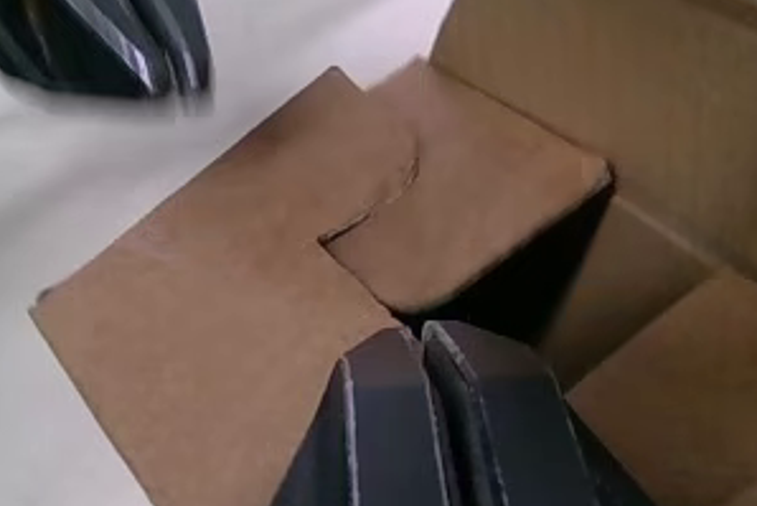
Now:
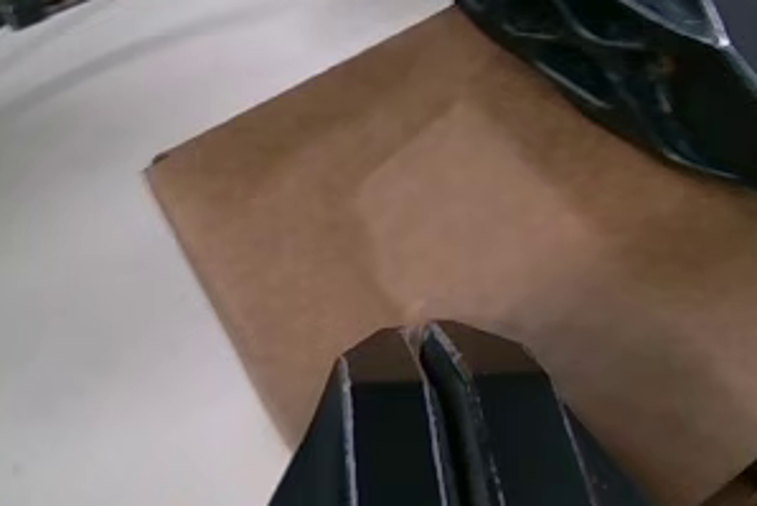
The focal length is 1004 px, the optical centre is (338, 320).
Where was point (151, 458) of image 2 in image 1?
out of view
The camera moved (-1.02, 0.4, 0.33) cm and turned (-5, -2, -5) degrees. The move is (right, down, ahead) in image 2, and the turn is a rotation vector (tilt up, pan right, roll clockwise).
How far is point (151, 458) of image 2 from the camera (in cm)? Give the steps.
Match in image 1: out of view, so can't triangulate
Depth by eye ≈ 17.9 cm
